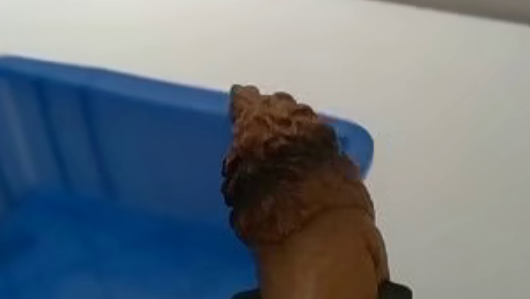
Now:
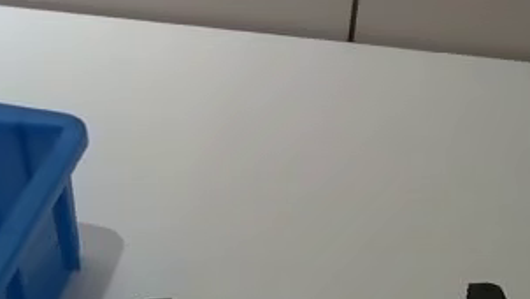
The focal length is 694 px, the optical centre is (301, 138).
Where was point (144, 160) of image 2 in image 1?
[403, 165]
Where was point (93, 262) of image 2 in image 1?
hidden
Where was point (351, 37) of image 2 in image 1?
out of view
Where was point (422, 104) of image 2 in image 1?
out of view
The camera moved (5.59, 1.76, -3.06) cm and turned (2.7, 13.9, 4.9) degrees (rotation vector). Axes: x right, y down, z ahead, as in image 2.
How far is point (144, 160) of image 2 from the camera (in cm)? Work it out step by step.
Match in image 1: (403, 165)
Lens distortion: small
Without the rotation = (403, 165) rotated by (-2.7, -13.9, -4.9) degrees = (237, 196)
Parallax in x = 237 - 144 = 93 px
Pixels from centre = 237 - 301 = -64 px
Depth = (focal length × move right - pixels from centre × move ahead) / parallax = (694 × 5.59 - (-64) × (-3.06)) / 93 = (3879.46 - 195.84) / 93 = 3683.62 / 93 = 39.6 cm
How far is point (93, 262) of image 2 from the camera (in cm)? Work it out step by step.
Match in image 1: hidden, so can't triangulate
Depth by eye ≈ 32.6 cm
